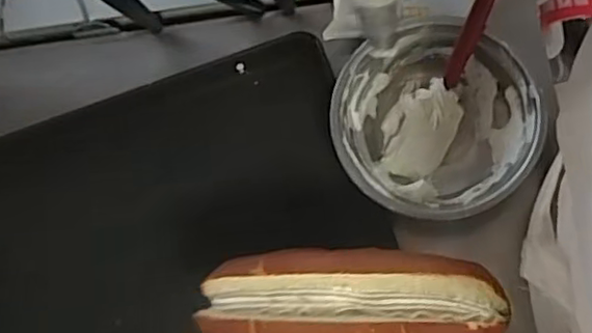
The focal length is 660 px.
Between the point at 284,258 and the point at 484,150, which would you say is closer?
the point at 284,258

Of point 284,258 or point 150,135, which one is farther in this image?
point 150,135

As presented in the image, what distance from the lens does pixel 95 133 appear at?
27.94 inches

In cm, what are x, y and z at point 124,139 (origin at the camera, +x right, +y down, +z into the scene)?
(-16.6, -3.0, 71.3)

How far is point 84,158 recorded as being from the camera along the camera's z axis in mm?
712

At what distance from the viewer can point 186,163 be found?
0.717 m

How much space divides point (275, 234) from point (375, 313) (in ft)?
0.920

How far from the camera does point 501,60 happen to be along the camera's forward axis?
60.8 cm

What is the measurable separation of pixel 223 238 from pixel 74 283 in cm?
14.2

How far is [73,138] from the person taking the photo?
0.708 meters

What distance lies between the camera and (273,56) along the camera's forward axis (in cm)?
68.4

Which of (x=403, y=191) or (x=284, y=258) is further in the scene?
(x=403, y=191)

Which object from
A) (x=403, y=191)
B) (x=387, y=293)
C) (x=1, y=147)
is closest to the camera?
(x=387, y=293)

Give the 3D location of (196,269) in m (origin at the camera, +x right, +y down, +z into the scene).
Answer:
(-0.094, 0.101, 0.714)

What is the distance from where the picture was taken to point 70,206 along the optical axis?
0.713 m

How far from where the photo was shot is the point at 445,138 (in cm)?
65.3

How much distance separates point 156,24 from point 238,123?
14.3cm

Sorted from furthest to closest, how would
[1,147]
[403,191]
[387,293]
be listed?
[1,147], [403,191], [387,293]

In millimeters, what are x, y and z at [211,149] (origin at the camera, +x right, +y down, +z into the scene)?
(-82, -19, 716)

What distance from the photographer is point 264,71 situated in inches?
27.21

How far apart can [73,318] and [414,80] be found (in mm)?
399

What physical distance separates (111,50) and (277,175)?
0.758 ft

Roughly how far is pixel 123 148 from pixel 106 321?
0.547 feet
